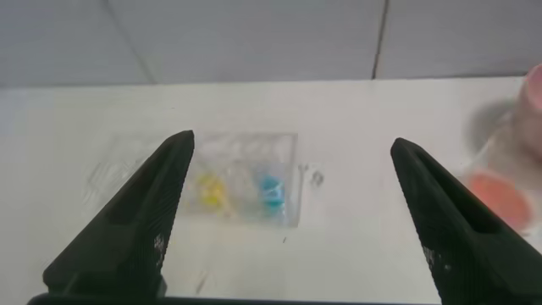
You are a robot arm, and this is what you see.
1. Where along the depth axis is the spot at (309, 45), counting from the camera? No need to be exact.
around 16 inches
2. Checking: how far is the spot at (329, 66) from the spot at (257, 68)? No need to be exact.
around 5 inches
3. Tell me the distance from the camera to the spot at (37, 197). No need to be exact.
around 16 inches
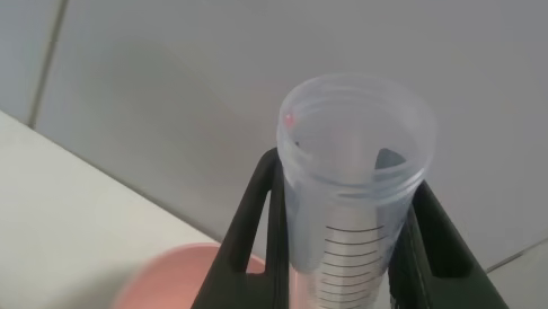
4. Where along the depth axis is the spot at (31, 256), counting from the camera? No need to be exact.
around 10 inches
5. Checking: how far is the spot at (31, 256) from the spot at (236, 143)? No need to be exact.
around 6 inches
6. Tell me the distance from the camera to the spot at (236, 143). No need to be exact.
around 12 inches
